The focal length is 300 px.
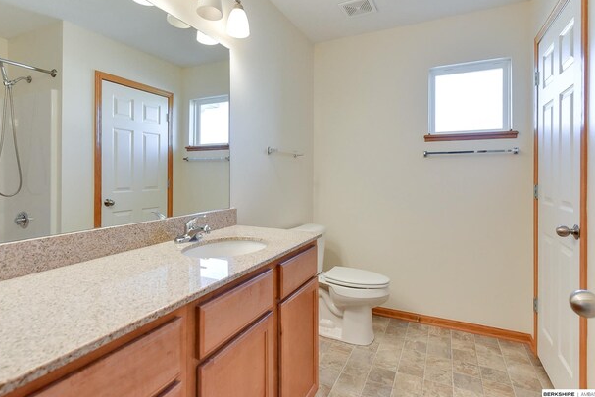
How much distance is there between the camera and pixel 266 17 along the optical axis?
6.88ft

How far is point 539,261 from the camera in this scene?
6.26 ft

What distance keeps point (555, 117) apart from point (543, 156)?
12.2 inches

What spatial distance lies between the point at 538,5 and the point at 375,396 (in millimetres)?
2530

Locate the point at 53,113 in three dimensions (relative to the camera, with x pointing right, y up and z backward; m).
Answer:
(-0.82, 0.29, -1.02)

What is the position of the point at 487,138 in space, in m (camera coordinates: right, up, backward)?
(1.39, 0.44, -2.21)

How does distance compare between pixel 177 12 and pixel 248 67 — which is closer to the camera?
pixel 177 12

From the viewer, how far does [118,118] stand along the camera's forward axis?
123 centimetres

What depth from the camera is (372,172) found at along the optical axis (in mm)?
2603

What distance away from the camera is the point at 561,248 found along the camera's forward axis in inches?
60.2

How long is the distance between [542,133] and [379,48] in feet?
4.51

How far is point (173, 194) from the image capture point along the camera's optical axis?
4.94 feet

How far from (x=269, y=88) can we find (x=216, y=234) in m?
1.16

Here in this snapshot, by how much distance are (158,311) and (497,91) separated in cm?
261

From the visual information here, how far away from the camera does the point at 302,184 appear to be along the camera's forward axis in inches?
103

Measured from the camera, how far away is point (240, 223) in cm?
190

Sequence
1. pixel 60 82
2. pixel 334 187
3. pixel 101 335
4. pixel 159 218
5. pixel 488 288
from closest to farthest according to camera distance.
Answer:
pixel 101 335, pixel 60 82, pixel 159 218, pixel 488 288, pixel 334 187

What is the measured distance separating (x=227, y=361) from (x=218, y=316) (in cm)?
16

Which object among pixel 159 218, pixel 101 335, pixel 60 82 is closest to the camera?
pixel 101 335

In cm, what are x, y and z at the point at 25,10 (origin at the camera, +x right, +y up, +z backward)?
(-86, 59, -96)

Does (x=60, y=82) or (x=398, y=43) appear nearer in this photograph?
(x=60, y=82)

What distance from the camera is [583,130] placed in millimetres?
1226

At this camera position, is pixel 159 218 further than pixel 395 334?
No
